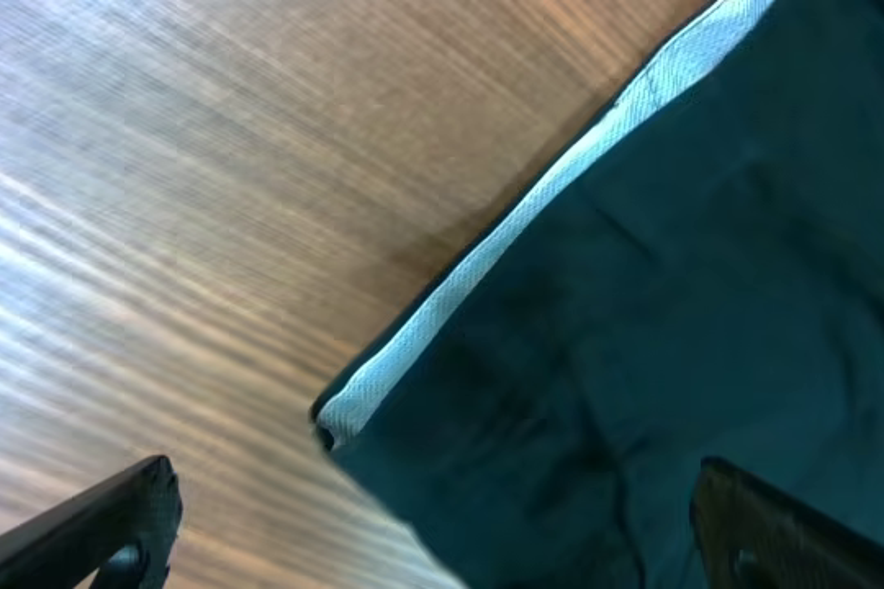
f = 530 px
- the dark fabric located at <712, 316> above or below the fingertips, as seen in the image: above
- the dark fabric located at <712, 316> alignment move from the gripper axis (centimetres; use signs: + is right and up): [11.2, -3.1]
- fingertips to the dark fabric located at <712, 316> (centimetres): 16.7
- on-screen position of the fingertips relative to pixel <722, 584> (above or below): above
